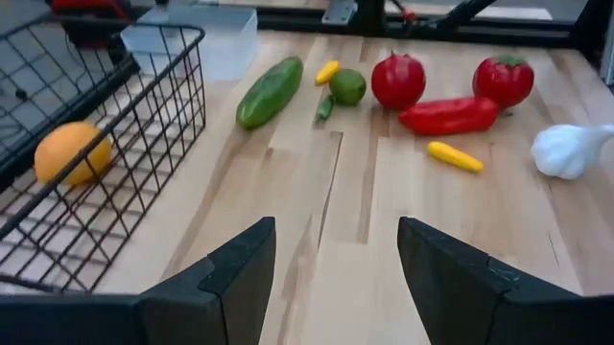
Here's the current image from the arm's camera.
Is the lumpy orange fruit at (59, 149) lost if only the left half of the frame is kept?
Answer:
No.
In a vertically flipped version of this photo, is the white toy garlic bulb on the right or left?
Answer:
Right.
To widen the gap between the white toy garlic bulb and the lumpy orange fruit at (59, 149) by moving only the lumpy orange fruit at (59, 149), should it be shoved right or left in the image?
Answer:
Left.
